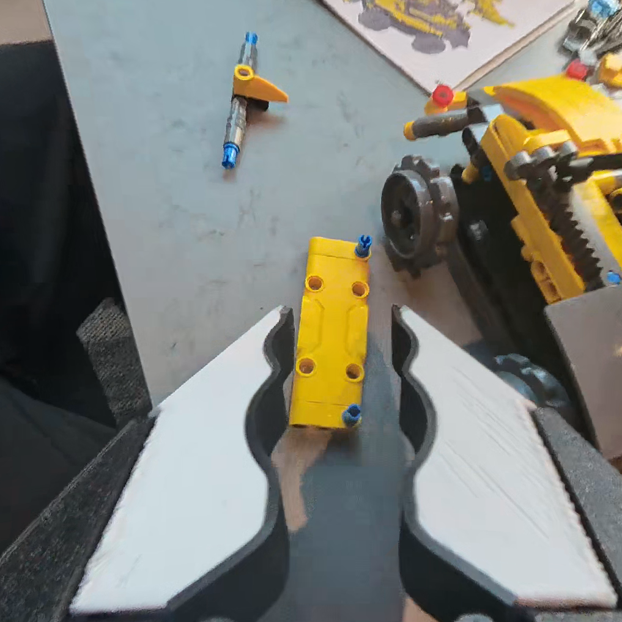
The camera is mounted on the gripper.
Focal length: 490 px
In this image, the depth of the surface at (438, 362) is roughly 4.3 inches.
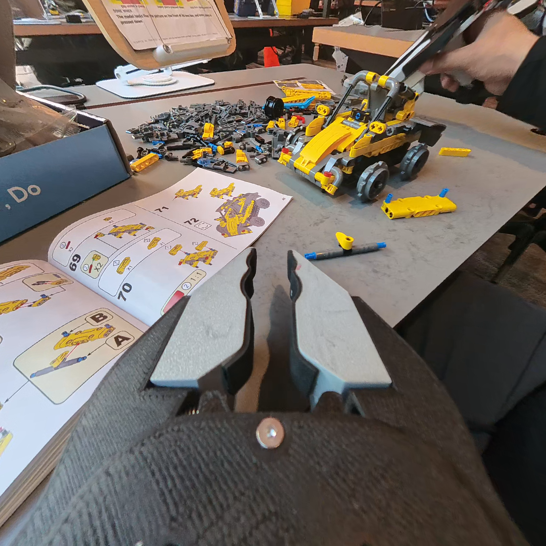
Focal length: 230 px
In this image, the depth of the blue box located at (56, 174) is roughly 7.9 inches.
